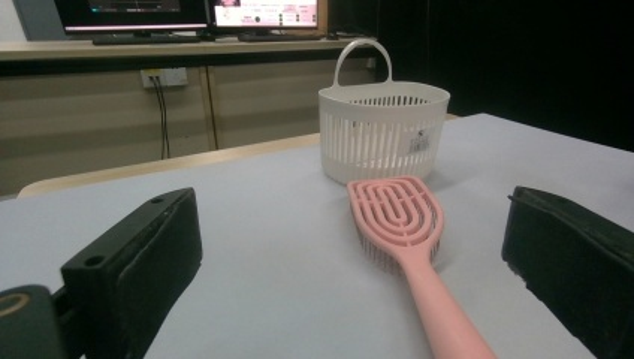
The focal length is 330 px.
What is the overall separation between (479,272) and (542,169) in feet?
0.866

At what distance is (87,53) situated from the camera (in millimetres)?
1140

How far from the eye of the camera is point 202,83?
1.402 meters

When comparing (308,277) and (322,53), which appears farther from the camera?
(322,53)

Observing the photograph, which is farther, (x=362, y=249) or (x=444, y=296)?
(x=362, y=249)

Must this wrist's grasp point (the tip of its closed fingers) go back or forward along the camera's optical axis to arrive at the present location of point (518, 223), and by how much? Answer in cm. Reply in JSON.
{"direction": "back", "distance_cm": 3.7}

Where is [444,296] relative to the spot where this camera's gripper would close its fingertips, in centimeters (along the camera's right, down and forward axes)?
(7.0, 6.5, 8.8)

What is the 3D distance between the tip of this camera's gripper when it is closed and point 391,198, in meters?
0.195

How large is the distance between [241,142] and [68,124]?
0.699 metres

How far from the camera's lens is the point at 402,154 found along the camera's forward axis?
1.171 ft

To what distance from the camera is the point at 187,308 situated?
0.226m

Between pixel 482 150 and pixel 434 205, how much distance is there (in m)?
0.284

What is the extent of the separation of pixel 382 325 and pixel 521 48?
122.5cm

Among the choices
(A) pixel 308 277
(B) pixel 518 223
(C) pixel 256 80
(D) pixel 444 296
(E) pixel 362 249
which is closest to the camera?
(B) pixel 518 223

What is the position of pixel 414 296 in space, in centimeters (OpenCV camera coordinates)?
(6.4, 7.7, 21.4)

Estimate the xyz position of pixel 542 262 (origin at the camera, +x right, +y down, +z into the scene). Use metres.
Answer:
(0.048, 0.018, 0.069)

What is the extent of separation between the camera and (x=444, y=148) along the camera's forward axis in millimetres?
503

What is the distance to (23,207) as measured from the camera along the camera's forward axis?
13.34 inches

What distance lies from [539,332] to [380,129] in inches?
8.38

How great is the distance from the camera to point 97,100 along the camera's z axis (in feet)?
4.063

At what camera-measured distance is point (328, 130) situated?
37.3 centimetres

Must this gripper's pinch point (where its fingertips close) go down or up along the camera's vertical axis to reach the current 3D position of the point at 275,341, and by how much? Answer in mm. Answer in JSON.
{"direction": "down", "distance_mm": 96}

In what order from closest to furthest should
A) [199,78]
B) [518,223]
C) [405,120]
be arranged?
[518,223] → [405,120] → [199,78]

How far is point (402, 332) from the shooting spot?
21.3 cm

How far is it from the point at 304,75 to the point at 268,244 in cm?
146.8

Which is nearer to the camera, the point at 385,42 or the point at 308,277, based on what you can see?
the point at 308,277

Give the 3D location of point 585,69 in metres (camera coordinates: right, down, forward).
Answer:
(0.765, -0.315, 0.919)
